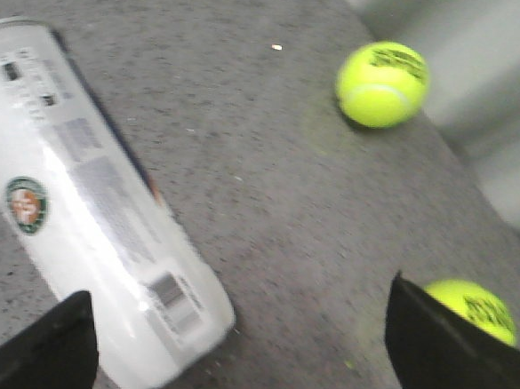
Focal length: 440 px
Which is it in the photo: is the ball near <383, 79> to the left or to the right of the can near <87, 212>? Right.
Relative to the camera, is the ball near <383, 79> closer or farther than the can near <87, 212>? Farther.
Which way does the can near <87, 212> have to go in the picture to reach the ball near <383, 79>? Up or down? Up.
